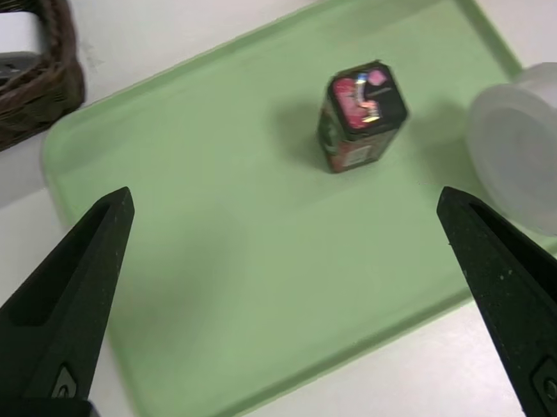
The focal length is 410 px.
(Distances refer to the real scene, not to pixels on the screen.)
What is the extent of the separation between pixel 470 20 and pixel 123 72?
306 mm

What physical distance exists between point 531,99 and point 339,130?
4.33 inches

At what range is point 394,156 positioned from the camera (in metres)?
0.335

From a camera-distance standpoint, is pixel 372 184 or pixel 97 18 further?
pixel 97 18

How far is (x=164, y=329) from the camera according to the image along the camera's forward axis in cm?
30.5

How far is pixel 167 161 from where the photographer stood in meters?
0.337

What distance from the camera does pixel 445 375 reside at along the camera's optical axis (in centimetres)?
29.7

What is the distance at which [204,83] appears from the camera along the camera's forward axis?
353mm

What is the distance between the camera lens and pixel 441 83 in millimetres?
349

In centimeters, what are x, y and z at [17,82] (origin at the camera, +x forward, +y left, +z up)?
(24.6, 16.2, 7.8)

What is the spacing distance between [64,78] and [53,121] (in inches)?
3.82

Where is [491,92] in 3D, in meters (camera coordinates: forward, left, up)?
(0.273, -0.137, 0.075)

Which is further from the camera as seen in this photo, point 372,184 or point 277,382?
point 372,184

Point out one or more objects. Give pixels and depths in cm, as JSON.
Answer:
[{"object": "tray", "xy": [256, 235], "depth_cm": 32.1}]

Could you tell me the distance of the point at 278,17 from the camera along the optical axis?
1.216ft

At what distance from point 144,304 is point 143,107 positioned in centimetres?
16.6

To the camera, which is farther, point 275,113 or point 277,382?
point 275,113

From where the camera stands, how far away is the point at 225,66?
357 mm
